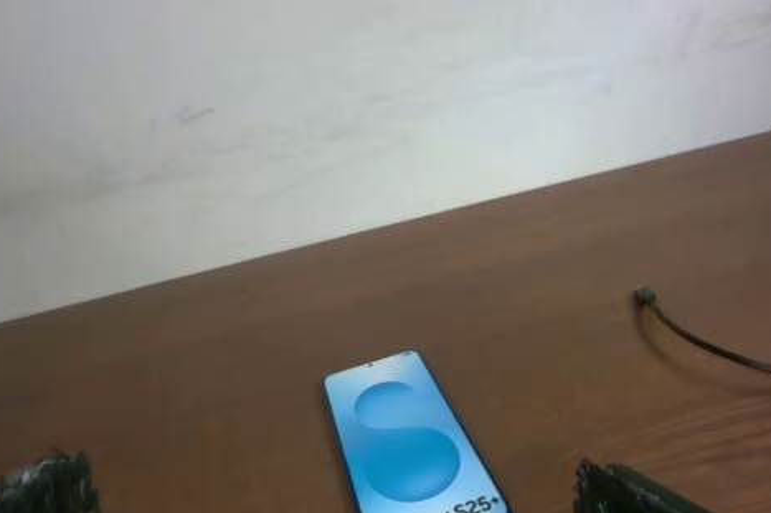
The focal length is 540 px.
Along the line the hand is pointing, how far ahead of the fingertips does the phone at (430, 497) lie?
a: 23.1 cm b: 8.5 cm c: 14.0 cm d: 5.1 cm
c
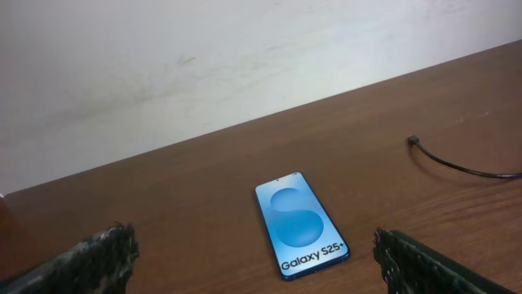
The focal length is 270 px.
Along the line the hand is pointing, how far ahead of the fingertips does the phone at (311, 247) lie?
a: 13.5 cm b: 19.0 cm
a
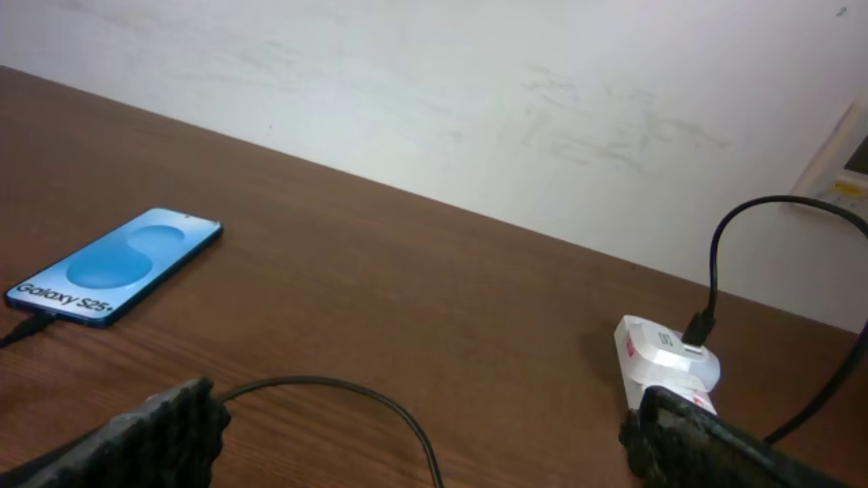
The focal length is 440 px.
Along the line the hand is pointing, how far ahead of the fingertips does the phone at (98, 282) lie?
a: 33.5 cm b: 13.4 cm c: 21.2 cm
c
